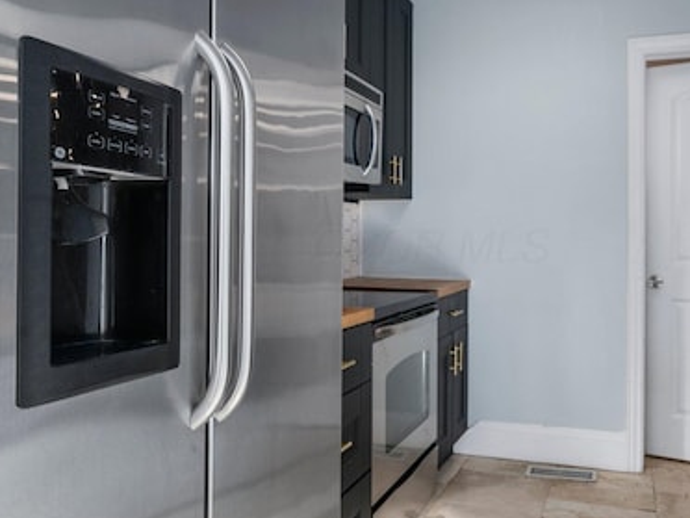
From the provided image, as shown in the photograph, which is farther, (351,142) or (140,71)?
(351,142)

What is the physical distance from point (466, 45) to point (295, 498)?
2531 millimetres

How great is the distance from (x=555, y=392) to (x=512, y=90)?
1.52m

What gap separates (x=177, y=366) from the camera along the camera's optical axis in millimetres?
946

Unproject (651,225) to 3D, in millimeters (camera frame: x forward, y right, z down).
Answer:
(3023, 1567, -170)

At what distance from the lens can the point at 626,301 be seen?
9.32 ft

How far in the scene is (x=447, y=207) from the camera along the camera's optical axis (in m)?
3.21

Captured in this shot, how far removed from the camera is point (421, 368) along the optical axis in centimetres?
248

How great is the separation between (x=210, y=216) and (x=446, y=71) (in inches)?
97.5

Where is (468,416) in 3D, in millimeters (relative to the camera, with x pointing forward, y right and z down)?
(3166, 635, 804)

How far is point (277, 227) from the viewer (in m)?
1.18

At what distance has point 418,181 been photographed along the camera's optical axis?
3.27 m

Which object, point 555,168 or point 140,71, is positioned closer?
point 140,71

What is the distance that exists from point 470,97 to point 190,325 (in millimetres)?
2513

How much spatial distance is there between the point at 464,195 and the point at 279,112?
2118mm

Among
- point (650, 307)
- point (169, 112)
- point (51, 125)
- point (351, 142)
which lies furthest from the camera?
point (650, 307)

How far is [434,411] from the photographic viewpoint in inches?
105

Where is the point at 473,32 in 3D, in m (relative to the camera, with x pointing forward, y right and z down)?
(3.12, 0.66, -1.16)

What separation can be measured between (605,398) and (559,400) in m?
0.22

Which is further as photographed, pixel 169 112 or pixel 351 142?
pixel 351 142

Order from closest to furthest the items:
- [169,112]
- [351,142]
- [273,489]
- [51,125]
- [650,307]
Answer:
[51,125] < [169,112] < [273,489] < [351,142] < [650,307]

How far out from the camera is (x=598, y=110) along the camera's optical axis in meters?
2.87

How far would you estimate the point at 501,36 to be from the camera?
10.1 ft
